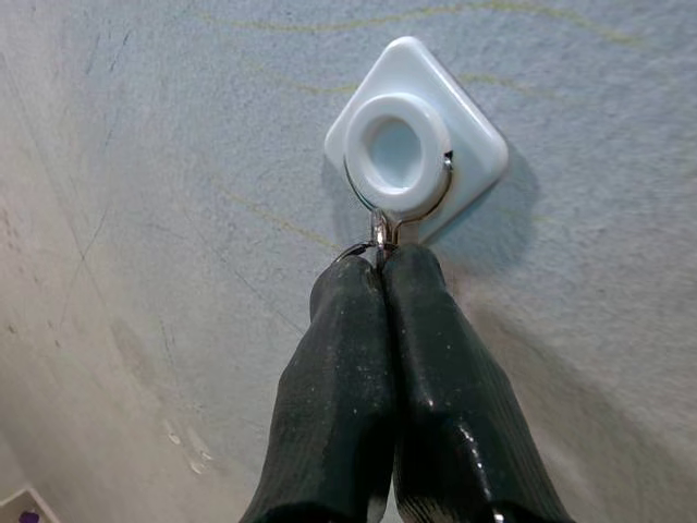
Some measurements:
> By how much does the camera's distance to point (176, 327) exceed its distance to point (627, 272), in m? Just the number.
0.139
> By how much does the camera's distance to the white hook at (414, 147) exceed its distance to point (441, 352), in m? Just the number.
0.038
> By how much does the camera's distance to point (239, 477) exceed its distance to point (691, 142), in m? Just the number.
0.167
> Along the viewing direction, how far away is point (685, 206), in m? Just the number.
0.079
> Camera-to-point (517, 190) range, in m? Just the number.
0.097
